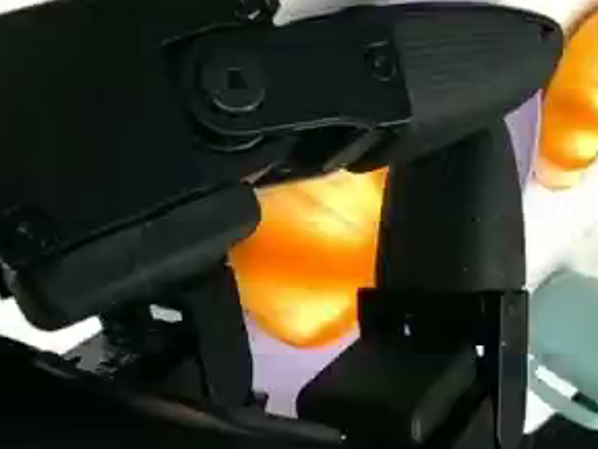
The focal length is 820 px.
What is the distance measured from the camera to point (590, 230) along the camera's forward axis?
553mm

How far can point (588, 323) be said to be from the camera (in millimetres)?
505

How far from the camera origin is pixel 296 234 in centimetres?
29.5

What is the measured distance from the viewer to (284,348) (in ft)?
1.150

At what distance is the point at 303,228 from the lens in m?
0.295

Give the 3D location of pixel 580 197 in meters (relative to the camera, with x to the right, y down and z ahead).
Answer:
(0.185, -0.018, 0.518)

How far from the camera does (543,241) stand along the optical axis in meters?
0.505

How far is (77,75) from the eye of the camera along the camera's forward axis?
3.02 inches

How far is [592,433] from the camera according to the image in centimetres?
92.8

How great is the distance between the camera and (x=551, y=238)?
0.514 m

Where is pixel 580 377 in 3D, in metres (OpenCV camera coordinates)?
(0.183, 0.100, 0.506)

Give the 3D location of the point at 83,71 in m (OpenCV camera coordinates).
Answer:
(-0.019, -0.014, 0.077)
